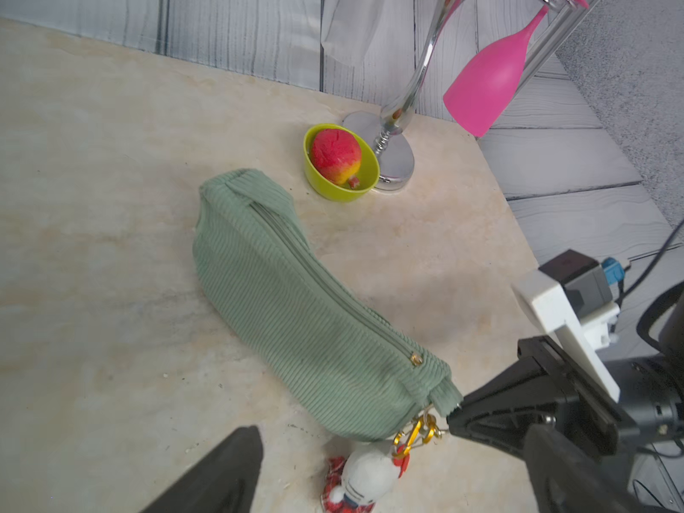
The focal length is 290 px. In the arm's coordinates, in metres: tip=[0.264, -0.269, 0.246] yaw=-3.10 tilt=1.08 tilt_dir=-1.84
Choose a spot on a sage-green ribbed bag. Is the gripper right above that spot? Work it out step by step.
Sage-green ribbed bag: at (337, 353)
Going straight down, the gripper lands at: (262, 445)
Offset right in the image ≈ 0.033 m
Offset up in the image ≈ 0.063 m
Image right, in the arm's axes = (cos(yaw), sin(yaw)) = (cos(-3.10), sin(-3.10)) = (-0.999, -0.042)
Image up, in the arm's axes = (-sin(yaw), cos(yaw)) = (0.042, -0.999)
Move = offset right × image right + offset up × image up = 0.033 × (-0.999, -0.042) + 0.063 × (0.042, -0.999) = (-0.030, -0.064) m
Target = tip + move = (0.264, -0.269) + (-0.030, -0.064) = (0.234, -0.333) m
Length of the move = √((-0.030)² + (-0.064)²) = 0.071 m
Lined up (within 0.02 m)? 0.071 ≥ 0.02, so no
